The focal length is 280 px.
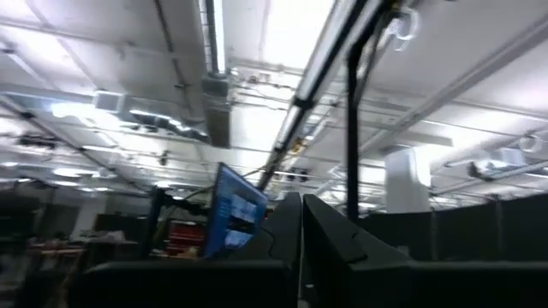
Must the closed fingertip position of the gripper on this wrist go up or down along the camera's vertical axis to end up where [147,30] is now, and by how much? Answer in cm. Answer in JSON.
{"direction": "up", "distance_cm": 121.1}

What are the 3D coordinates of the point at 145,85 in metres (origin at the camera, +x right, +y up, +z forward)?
(-1.605, 0.873, 3.373)

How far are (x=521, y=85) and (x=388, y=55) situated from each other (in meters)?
1.473

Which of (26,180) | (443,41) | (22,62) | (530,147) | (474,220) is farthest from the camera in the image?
(26,180)

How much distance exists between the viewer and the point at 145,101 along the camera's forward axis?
369.5 centimetres

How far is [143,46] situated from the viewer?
9.165ft

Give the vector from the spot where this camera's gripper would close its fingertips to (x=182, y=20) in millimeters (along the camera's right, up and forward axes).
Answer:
(-842, 1225, 2340)

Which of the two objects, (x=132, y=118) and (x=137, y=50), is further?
(x=132, y=118)

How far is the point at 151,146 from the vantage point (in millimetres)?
4826

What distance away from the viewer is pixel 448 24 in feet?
7.434

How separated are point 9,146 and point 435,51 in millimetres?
6202

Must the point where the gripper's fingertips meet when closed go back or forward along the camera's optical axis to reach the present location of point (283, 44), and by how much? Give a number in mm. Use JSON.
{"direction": "forward", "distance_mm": 2462}

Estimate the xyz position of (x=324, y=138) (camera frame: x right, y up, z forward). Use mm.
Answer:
(715, 275, 4169)

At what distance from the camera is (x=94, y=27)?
2626mm

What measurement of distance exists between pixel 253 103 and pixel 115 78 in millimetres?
1669

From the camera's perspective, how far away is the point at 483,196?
486.6 centimetres

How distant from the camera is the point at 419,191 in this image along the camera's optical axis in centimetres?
379.0

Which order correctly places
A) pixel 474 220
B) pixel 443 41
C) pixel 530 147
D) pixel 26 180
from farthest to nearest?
1. pixel 26 180
2. pixel 530 147
3. pixel 474 220
4. pixel 443 41

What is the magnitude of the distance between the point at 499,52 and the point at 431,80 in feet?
1.911

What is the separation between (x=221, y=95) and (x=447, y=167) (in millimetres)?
3805

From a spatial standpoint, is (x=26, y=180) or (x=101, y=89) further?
(x=26, y=180)

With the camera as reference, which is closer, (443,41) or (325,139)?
(443,41)

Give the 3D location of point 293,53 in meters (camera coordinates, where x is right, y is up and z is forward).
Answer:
(0.162, 0.995, 2.674)

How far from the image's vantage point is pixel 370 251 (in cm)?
6.2

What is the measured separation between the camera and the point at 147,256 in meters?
1.158

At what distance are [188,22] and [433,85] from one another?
2.551 meters

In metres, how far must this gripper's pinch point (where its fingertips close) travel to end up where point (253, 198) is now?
1.451
